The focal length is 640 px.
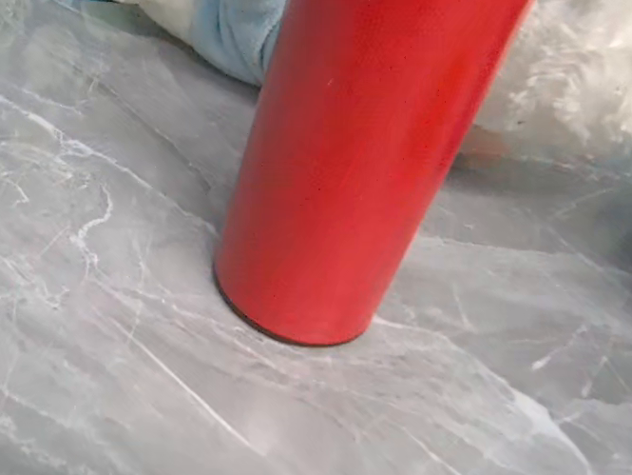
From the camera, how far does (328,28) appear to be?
19.6 cm

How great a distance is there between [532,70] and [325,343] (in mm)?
126

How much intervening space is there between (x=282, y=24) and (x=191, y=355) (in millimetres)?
114

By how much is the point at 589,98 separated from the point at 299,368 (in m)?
0.140

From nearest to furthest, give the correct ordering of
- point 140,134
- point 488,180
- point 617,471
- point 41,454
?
1. point 41,454
2. point 617,471
3. point 140,134
4. point 488,180

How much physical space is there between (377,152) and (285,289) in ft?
0.204

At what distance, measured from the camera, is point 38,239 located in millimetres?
254

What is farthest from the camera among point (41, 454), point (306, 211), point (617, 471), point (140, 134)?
point (140, 134)

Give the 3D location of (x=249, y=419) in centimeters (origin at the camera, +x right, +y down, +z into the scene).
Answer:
(-2.4, 5.8, 22.8)

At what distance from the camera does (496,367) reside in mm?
287

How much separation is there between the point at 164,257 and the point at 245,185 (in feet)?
0.175

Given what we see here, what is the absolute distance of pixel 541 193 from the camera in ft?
1.304

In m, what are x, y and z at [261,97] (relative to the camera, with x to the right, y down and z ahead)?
(-0.019, -0.046, 0.230)

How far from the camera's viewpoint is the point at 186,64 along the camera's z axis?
414 millimetres

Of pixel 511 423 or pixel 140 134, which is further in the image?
pixel 140 134

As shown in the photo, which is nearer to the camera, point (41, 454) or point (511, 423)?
point (41, 454)

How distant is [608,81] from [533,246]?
101mm

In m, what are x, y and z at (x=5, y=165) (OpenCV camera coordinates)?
(-0.148, -0.032, 0.283)

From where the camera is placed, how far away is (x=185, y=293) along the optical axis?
10.28 inches

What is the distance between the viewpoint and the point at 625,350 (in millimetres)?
319

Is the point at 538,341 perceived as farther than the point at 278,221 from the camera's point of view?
Yes

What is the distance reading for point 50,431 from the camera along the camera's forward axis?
19.6 cm

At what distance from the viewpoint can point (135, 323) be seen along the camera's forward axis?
0.241m
